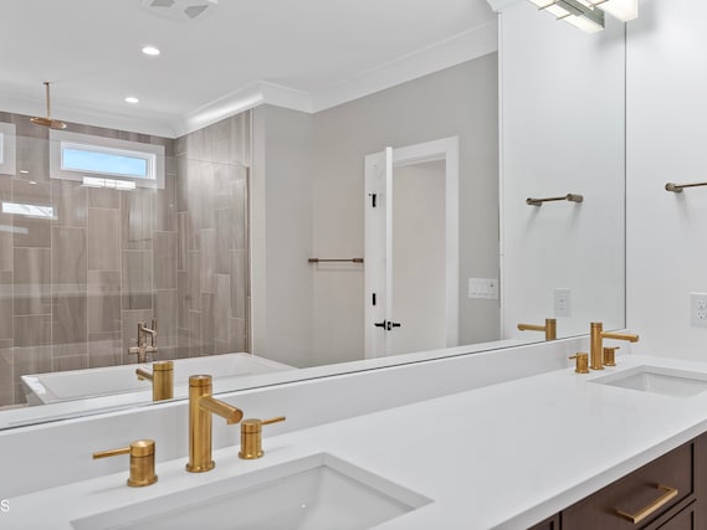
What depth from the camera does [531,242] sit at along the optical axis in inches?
77.2

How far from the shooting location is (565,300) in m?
2.09

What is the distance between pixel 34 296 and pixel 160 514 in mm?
409

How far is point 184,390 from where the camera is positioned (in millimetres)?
1131

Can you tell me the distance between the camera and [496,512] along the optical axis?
831mm

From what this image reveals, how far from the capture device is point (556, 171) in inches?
81.3

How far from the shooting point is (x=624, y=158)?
215cm

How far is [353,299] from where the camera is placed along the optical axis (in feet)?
4.29

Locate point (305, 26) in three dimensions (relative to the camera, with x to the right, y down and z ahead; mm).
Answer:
(-105, -520, 1181)

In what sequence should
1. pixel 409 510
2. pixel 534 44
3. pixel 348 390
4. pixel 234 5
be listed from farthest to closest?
1. pixel 534 44
2. pixel 348 390
3. pixel 234 5
4. pixel 409 510

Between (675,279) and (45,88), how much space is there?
6.73ft

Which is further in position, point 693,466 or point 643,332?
point 643,332

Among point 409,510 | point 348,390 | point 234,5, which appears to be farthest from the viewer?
point 348,390

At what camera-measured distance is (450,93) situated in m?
1.60

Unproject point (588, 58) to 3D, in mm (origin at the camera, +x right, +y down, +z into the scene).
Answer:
(940, -826, 2142)

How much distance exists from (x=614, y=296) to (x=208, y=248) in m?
1.71

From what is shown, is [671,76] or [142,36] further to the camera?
[671,76]

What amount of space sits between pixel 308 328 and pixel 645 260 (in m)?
1.51

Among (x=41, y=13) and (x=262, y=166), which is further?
(x=262, y=166)

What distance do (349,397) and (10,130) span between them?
2.96ft

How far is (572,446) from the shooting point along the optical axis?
112 centimetres

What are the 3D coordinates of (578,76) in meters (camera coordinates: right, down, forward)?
(0.90, -0.75, 2.14)

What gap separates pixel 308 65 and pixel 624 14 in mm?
1523
